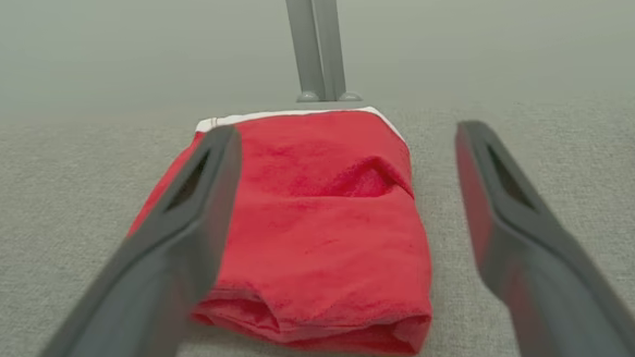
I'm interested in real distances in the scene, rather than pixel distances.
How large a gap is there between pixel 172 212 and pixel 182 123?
44.0 centimetres

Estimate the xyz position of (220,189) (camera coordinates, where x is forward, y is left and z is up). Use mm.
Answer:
(99, 17, -2)

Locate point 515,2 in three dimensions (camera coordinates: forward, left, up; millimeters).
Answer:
(711, -275, 241)

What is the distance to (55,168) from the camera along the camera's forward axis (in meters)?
0.46

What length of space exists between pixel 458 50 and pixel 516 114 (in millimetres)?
355

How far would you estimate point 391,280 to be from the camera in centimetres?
25.0

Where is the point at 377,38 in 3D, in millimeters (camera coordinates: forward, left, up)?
(779, -90, 207)

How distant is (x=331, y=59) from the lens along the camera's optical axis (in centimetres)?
81.4

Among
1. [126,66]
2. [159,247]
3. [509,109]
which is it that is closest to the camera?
[159,247]

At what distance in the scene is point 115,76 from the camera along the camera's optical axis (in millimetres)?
919

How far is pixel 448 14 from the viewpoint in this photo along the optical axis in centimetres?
73.8

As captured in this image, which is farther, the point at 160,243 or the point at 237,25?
the point at 237,25

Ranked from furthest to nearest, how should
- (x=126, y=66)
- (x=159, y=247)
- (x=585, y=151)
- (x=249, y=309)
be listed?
(x=126, y=66), (x=585, y=151), (x=249, y=309), (x=159, y=247)

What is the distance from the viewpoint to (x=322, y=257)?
0.866 feet

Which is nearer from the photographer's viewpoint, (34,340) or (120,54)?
(34,340)

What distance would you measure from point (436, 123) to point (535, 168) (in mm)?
99

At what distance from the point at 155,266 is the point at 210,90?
2.777 ft

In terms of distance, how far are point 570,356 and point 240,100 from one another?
2.799 ft

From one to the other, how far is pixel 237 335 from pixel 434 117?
25.2 centimetres

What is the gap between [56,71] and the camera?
93.5cm

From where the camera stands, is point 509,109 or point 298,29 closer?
point 509,109

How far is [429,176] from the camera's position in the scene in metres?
0.37

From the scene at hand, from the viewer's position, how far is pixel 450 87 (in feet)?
2.62
